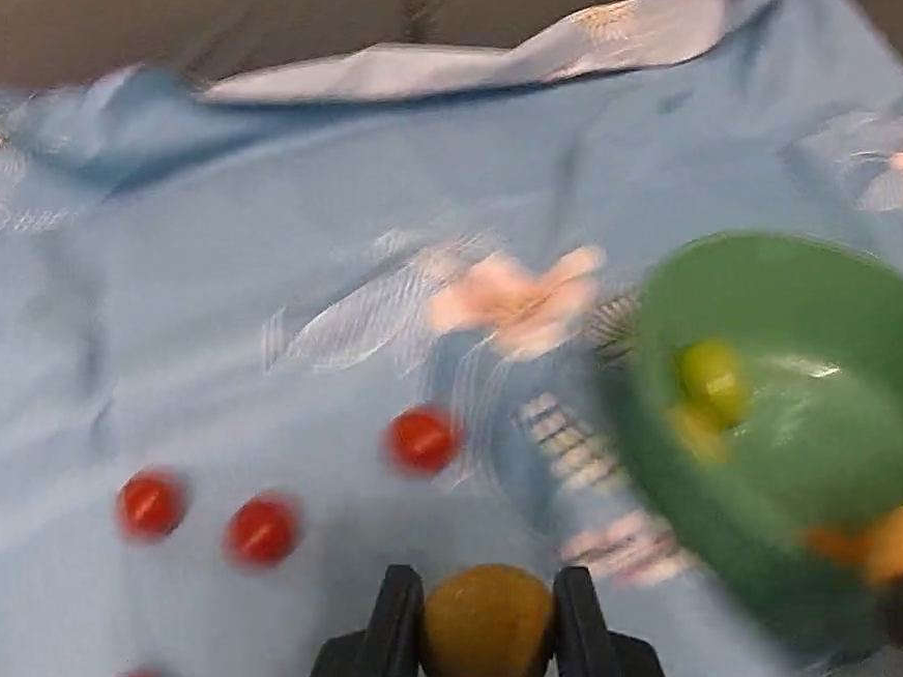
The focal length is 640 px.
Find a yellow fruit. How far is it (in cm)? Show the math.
Location: (490, 612)
Edge pixels: (425, 632), (546, 640)
Apparent size = √((546 − 425)² + (640 − 632)²) = 121 px
Real size ≈ 2.1 cm
Distance = focal length × real size / apparent size = 640 × 2.1 / 121 = 11.1 cm
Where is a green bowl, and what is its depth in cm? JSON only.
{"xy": [875, 402], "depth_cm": 30.3}
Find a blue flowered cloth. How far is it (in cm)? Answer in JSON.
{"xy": [6, 303], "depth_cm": 29.9}
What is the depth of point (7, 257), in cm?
34.5
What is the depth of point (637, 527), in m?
0.220
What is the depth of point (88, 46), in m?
0.354
